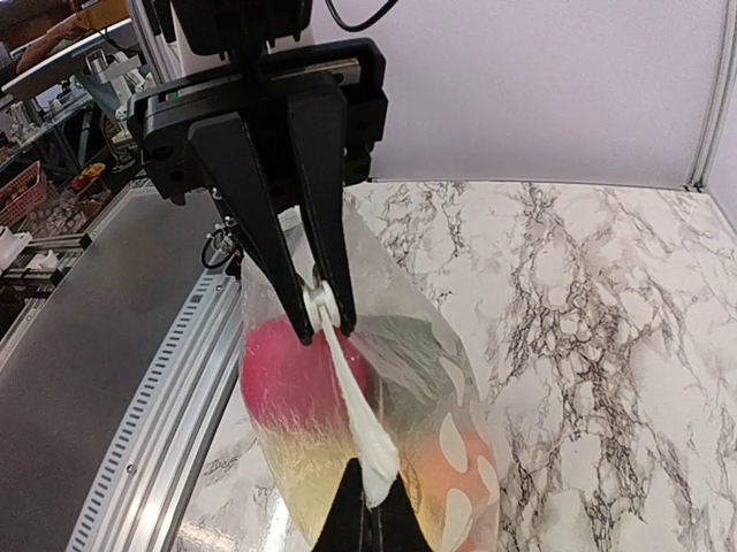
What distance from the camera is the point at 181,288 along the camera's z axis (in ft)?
1.841

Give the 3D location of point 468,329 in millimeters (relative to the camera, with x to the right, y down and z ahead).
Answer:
(120, 62, 423)

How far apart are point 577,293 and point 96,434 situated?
0.616 meters

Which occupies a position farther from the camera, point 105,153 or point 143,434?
point 105,153

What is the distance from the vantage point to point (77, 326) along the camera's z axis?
1.789ft

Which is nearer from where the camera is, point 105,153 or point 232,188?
point 232,188

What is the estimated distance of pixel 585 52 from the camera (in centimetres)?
49.8

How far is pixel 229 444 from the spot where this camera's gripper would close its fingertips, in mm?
330

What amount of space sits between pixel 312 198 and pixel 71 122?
3949mm

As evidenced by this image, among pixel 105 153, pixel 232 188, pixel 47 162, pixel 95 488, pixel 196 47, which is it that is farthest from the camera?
pixel 105 153

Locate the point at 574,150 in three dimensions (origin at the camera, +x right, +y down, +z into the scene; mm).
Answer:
(384, -221, 617)

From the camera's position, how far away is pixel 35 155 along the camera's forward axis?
7.705ft

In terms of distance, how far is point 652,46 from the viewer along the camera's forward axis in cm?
45.1

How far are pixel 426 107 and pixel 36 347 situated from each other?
802mm

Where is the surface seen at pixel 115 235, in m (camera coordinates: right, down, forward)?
(-0.512, -0.080, 0.726)

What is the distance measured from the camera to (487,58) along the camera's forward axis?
1.806 ft

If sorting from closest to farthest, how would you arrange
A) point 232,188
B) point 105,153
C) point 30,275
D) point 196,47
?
1. point 196,47
2. point 232,188
3. point 30,275
4. point 105,153

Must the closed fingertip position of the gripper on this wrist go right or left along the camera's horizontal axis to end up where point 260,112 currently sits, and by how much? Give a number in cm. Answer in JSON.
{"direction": "left", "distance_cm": 3.5}

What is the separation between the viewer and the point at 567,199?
0.554 metres

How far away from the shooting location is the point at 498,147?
2.149 ft

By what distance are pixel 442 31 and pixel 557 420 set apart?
1.851 feet

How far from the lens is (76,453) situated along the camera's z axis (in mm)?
374

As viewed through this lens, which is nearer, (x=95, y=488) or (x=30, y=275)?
(x=95, y=488)

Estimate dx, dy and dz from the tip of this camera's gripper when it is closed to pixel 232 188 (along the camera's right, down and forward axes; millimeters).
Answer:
(-41, -78, 24)

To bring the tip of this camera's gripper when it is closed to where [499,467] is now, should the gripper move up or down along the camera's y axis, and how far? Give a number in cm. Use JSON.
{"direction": "down", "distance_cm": 12.0}

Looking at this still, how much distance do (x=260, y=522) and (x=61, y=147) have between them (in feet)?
11.921

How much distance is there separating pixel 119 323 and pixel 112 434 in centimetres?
19.4
